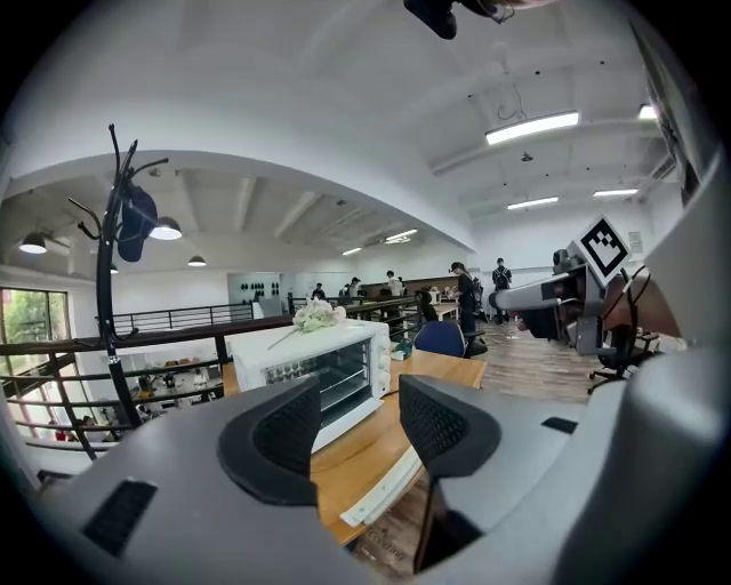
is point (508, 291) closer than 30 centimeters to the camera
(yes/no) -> yes
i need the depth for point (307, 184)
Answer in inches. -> Around 53.5 inches.
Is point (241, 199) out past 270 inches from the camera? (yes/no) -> no
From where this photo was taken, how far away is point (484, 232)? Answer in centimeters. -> 432.3 centimeters or so.
